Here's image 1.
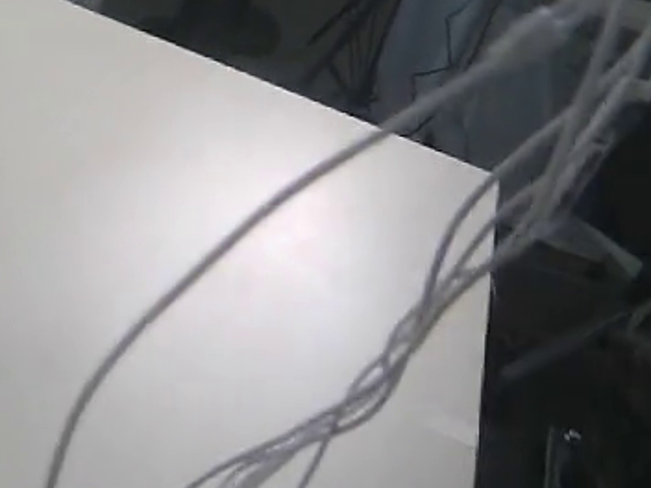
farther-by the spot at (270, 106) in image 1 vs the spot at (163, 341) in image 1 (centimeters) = 31.3
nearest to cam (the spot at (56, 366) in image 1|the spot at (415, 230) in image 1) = spot at (56, 366) in image 1
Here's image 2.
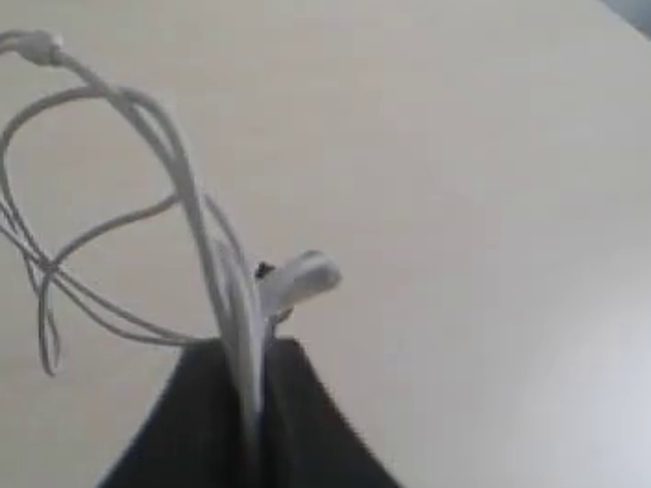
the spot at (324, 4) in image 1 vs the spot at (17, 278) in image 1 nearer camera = spot at (17, 278) in image 1
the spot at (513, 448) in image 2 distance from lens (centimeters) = 50.4
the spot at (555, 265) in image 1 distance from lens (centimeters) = 220.3
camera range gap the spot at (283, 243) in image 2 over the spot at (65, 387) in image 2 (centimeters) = 13.0
